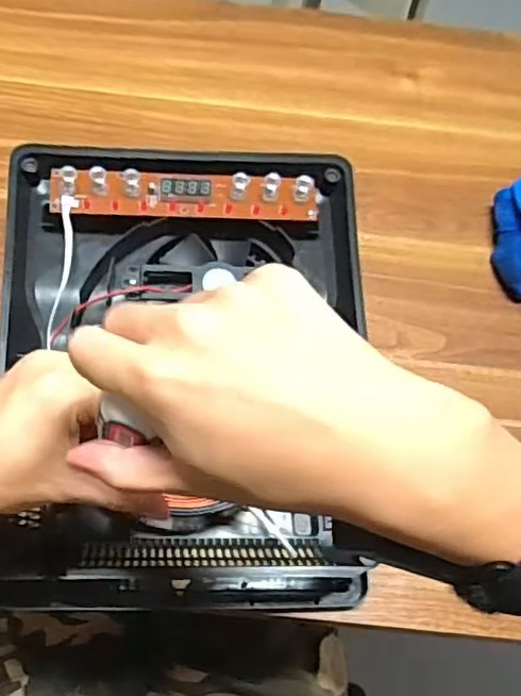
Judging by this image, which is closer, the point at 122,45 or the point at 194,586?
the point at 194,586

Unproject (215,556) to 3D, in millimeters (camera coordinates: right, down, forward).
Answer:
(-33, 154, 443)

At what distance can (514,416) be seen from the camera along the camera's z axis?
0.57 meters

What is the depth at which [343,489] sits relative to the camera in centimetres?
21.8

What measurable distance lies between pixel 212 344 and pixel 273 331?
0.02 meters

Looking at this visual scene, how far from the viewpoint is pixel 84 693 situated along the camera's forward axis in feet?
1.80

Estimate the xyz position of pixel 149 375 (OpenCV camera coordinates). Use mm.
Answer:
(-39, 11, 219)

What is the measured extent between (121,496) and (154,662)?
374 millimetres

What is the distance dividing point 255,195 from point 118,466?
340mm

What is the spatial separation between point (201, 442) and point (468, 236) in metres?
0.49

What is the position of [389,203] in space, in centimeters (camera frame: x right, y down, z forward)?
(11.2, -12.0, 64.6)

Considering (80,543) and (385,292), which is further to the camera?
(385,292)

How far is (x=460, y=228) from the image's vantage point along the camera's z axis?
65.0cm

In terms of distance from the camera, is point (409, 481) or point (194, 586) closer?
point (409, 481)

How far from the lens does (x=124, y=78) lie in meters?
0.66

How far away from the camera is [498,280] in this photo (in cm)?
62.6

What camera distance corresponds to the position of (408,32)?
75.2cm

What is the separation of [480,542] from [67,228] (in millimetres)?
390

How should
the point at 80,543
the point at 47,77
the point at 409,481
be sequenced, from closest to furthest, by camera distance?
1. the point at 409,481
2. the point at 80,543
3. the point at 47,77

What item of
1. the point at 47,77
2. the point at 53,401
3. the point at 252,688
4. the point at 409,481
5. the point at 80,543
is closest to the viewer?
the point at 409,481

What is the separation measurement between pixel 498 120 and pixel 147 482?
0.61 m

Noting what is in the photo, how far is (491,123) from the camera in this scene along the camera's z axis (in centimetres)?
71.9

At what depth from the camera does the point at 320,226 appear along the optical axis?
57.8 centimetres
